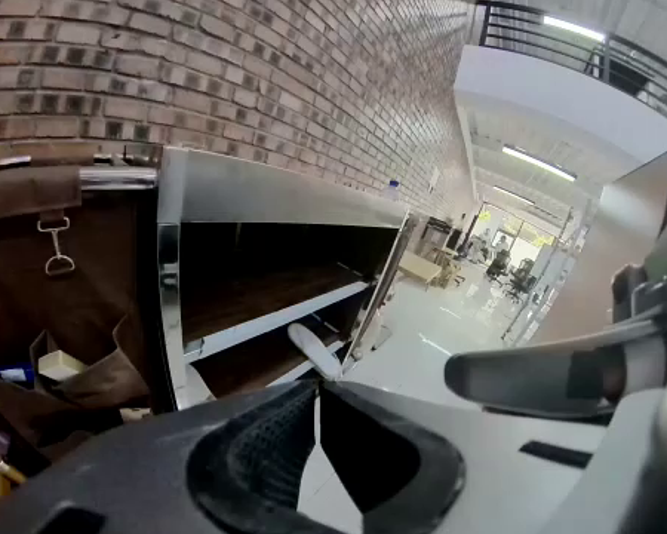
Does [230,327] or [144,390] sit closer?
[144,390]

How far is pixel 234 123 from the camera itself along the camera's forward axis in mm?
652

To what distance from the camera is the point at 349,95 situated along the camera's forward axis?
0.98m

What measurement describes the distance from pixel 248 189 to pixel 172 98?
0.55m

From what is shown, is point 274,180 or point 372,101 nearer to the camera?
point 274,180

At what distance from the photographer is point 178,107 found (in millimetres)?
488

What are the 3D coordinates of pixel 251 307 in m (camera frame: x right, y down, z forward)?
(-0.188, 0.093, 0.487)

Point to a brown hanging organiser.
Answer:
(31, 288)

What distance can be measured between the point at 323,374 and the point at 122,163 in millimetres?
791

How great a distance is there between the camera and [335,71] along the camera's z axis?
849 millimetres

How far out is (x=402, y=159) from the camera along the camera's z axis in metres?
1.75

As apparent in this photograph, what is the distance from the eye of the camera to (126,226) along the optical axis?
0.605ft

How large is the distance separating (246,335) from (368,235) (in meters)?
0.61

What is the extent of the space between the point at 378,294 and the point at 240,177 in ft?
2.73

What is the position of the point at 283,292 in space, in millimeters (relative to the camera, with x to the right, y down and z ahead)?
(-135, 70, 594)

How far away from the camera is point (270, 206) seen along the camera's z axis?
300 mm

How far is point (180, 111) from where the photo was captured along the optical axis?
498mm

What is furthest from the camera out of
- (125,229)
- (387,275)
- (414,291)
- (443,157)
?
(414,291)
